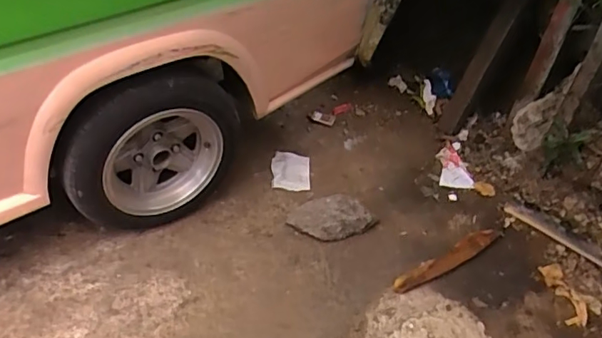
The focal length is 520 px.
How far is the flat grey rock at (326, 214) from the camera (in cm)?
165.2
